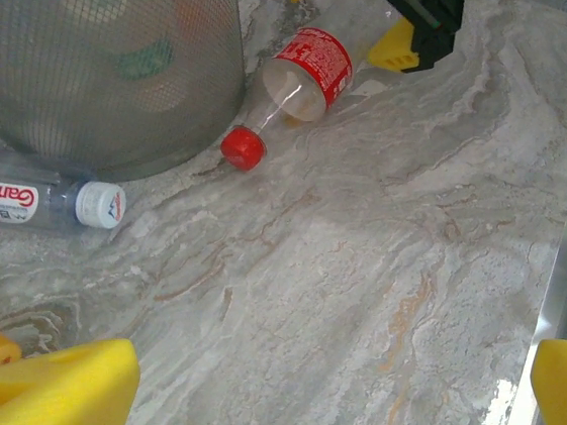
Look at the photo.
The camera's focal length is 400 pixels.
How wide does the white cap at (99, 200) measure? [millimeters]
32 mm.

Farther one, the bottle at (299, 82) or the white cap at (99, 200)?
The bottle.

